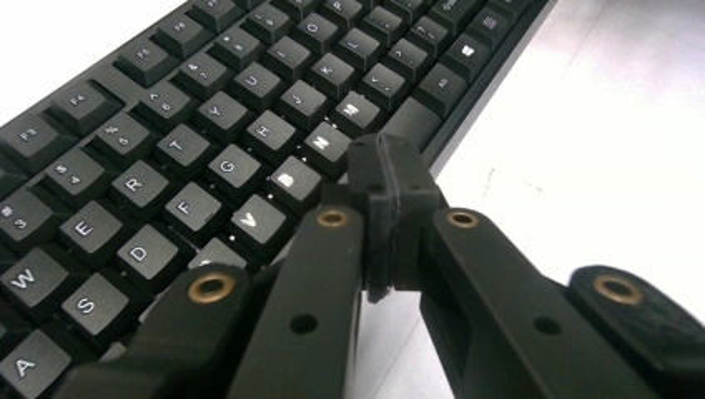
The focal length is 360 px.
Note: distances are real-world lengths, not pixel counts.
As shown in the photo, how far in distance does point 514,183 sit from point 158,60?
0.15 m

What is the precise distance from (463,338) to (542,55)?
179 mm

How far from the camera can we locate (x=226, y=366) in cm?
5.4

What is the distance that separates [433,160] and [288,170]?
56 mm

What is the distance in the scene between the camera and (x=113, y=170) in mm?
121

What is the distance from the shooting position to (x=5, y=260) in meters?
0.11

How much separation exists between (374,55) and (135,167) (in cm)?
10.2

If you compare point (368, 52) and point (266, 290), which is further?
point (368, 52)

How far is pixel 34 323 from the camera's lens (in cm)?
10.1

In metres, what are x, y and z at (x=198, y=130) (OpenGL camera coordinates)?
(-0.056, 0.025, -0.132)

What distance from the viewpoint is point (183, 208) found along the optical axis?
116 mm

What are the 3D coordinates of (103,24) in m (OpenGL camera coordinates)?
(-0.119, 0.084, -0.172)

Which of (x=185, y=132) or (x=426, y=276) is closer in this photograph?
(x=426, y=276)

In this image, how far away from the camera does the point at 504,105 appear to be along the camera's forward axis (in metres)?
0.17

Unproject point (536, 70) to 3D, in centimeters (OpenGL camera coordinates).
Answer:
(9.5, 6.7, -18.6)

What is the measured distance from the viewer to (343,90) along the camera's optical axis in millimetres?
145

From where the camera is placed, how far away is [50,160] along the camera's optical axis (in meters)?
0.12

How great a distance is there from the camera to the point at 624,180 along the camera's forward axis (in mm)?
162

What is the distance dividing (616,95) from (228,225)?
198 millimetres

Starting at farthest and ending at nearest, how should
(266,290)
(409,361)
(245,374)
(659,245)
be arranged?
(659,245) → (409,361) → (266,290) → (245,374)

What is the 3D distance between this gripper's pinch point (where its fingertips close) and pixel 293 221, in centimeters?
3.1

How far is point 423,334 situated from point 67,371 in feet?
0.35

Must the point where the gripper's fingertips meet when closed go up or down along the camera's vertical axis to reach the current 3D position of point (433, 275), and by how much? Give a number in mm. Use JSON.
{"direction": "down", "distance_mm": 21}

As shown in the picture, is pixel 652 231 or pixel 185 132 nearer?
pixel 185 132

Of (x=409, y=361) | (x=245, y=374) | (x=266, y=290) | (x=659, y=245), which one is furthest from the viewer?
(x=659, y=245)

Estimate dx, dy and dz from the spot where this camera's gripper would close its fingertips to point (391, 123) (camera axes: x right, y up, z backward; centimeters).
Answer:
(1.0, 2.4, -3.1)

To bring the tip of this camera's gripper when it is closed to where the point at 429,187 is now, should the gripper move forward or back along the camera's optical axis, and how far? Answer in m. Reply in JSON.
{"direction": "back", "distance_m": 0.021}
